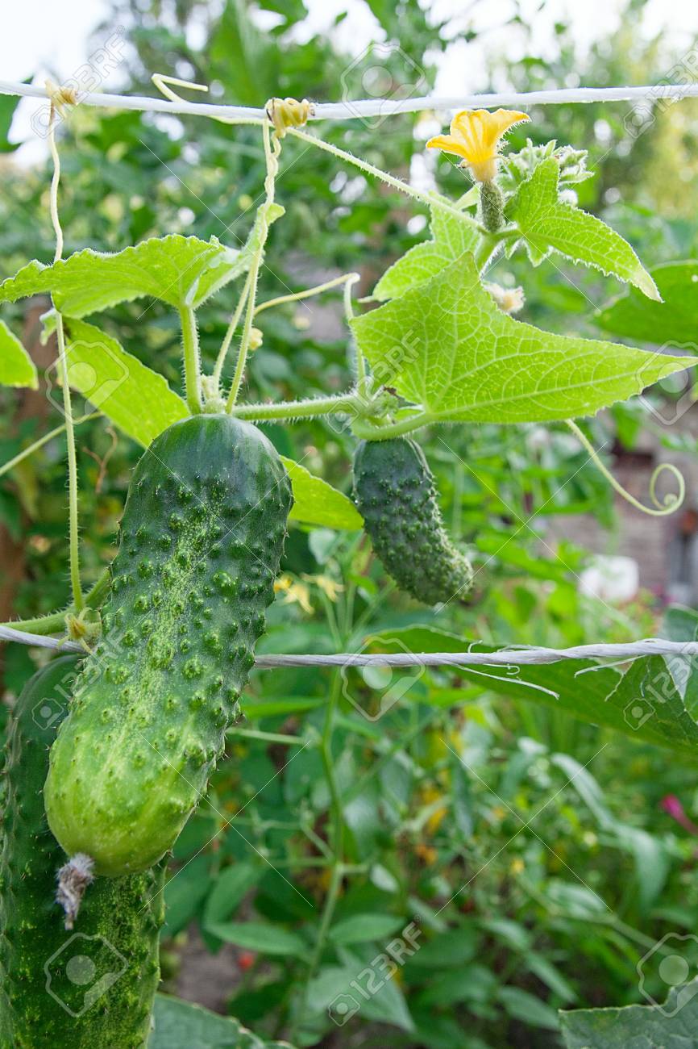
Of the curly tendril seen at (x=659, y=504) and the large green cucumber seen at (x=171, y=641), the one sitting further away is the curly tendril.
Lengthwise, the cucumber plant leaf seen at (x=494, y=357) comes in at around 4 inches.
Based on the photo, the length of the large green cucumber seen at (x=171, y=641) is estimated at 4 inches.
